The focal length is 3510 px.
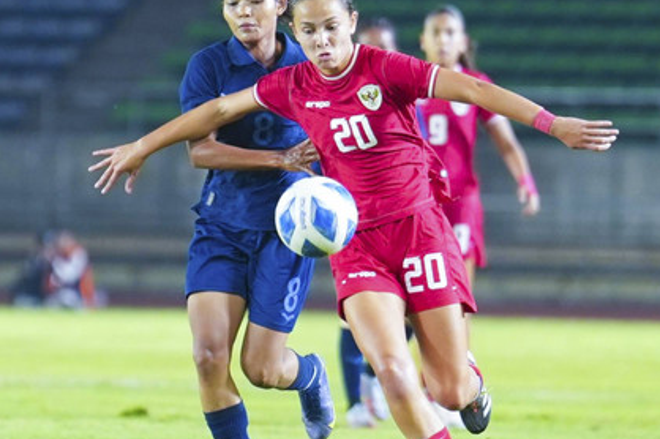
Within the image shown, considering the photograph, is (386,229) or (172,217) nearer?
(386,229)

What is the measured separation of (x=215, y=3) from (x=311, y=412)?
4977 centimetres

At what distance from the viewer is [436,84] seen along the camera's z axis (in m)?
13.6

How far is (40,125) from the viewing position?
186 feet

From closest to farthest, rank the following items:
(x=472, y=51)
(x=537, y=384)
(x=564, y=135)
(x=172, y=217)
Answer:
(x=564, y=135) → (x=472, y=51) → (x=537, y=384) → (x=172, y=217)

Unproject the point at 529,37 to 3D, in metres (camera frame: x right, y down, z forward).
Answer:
(3.49, -3.19, 61.32)

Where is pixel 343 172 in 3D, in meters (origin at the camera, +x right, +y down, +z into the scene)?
(0.05, -0.18, 13.93)

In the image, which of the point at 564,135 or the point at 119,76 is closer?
the point at 564,135

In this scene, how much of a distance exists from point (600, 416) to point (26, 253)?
33064mm

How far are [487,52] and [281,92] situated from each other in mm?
47334

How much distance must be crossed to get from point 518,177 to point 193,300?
31.4ft

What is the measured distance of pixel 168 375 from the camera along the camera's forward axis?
98.5 ft

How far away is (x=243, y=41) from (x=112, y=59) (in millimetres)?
50838

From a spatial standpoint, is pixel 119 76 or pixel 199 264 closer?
pixel 199 264

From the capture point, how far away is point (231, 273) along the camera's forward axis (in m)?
14.3

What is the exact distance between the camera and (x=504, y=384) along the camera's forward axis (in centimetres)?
2904

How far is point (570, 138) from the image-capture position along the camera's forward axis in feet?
42.4

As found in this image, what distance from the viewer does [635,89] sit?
196 feet

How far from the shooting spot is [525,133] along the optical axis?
5739 cm

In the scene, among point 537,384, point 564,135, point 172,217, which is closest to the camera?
point 564,135

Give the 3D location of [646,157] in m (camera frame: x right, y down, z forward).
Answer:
(4.81, -0.95, 53.24)

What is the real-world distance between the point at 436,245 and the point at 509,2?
162 ft

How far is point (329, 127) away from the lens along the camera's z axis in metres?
13.8
